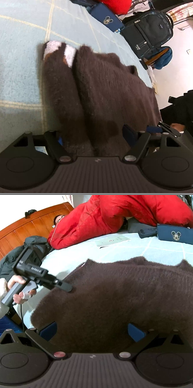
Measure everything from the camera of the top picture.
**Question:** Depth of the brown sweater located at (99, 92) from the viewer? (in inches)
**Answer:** 6.2 in or so.

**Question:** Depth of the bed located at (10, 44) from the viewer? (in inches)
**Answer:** 4.0 in or so.

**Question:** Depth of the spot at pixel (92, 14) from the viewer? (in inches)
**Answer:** 15.5 in or so.

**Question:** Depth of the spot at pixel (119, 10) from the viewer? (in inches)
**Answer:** 17.1 in or so.

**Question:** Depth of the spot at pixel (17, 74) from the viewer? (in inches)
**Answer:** 4.1 in or so.

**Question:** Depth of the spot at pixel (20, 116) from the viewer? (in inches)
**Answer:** 3.6 in or so.

